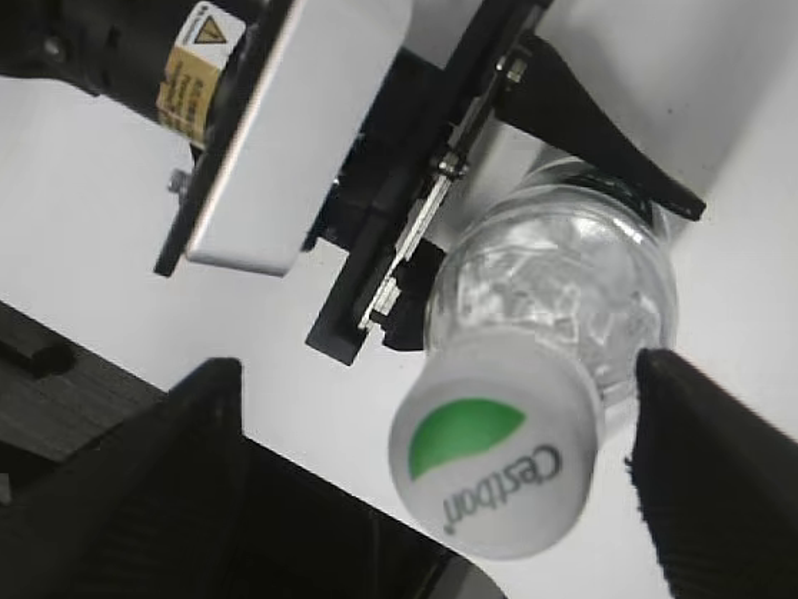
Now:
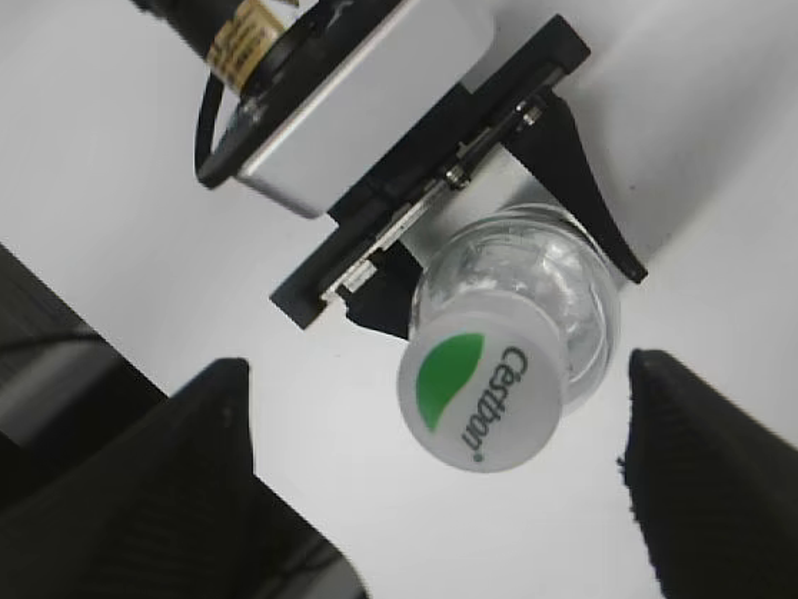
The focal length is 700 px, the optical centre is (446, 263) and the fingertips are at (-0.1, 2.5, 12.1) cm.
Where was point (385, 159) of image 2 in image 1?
[345, 179]
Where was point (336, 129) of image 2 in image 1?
[268, 178]
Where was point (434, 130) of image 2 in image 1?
[403, 122]
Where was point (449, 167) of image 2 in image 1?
[441, 158]
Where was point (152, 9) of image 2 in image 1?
[98, 93]
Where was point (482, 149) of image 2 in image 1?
[474, 124]
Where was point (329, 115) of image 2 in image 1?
[254, 165]
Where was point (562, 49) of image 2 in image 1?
out of view
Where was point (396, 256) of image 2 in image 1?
[426, 260]
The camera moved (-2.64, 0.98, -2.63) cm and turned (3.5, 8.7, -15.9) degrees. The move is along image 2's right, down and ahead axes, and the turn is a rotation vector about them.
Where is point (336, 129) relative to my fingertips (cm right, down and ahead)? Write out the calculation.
Same point in image 1: (268, 178)
Lens distortion: small
Corrected for the turn = (268, 178) rotated by (-3.5, -8.7, 15.9) degrees = (179, 155)
Parallax in x = 179 − 336 = -157 px
Pixels from centre = 179 − 446 = -267 px
Depth = (focal length × move right − pixels from centre × move ahead) ÷ parallax = (700 × (-2.64) − (-267) × (-2.63)) ÷ (-157) = (-1848 − 702.21) ÷ (-157) = -2550.21 ÷ (-157) = 16.2 cm
Right of the camera = (x − centre x) × depth ÷ focal length = (336 − 446) × 16.2 ÷ 700 = -2.5 cm
Down from the camera = (y − centre y) × depth ÷ focal length = (129 − 263) × 16.2 ÷ 700 = -3.1 cm
Offset = (right, down, depth) − fingertips = (-2.5, -3.1, 16.2) − (-0.1, 2.5, 12.1) = (-2.4, -5.6, 4.1) cm
Between the fingers? no
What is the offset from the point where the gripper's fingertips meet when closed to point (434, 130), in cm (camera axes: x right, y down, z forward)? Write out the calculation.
Same point in image 1: (403, 122)
Lens distortion: small
Corrected for the turn = (403, 122) rotated by (-3.5, -8.7, 15.9) degrees = (332, 142)
Parallax in x = 332 − 434 = -102 px
Pixels from centre = 332 − 446 = -114 px
Depth = (focal length × move right − pixels from centre × move ahead) ÷ parallax = (700 × (-2.64) − (-114) × (-2.63)) ÷ (-102) = (-1848 − 299.82) ÷ (-102) = -2147.82 ÷ (-102) = 21.1 cm
Right of the camera = (x − centre x) × depth ÷ focal length = (434 − 446) × 21.1 ÷ 700 = -0.4 cm
Down from the camera = (y − centre y) × depth ÷ focal length = (130 − 263) × 21.1 ÷ 700 = -4.0 cm
Offset = (right, down, depth) − fingertips = (-0.4, -4.0, 21.1) − (-0.1, 2.5, 12.1) = (-0.3, -6.5, 9.0) cm
Between the fingers? no
